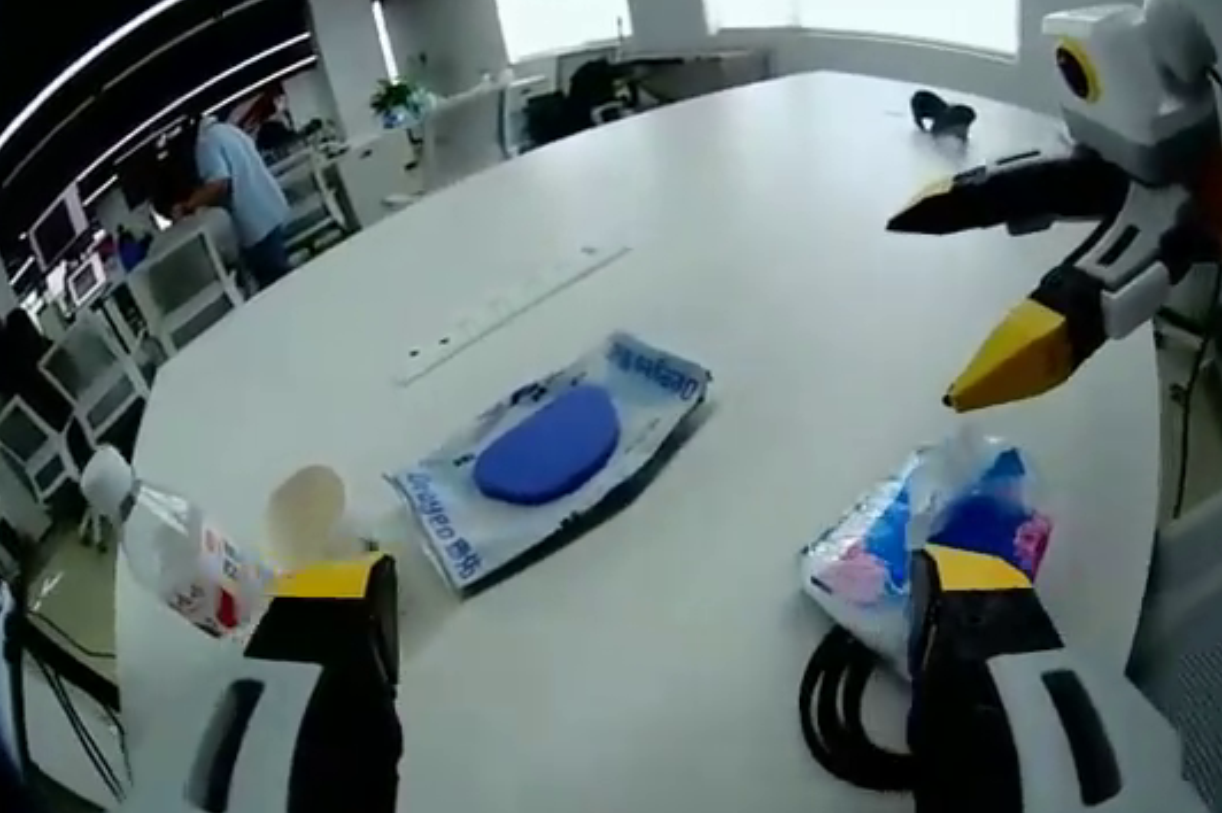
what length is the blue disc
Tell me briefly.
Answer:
Roughly 102 mm.
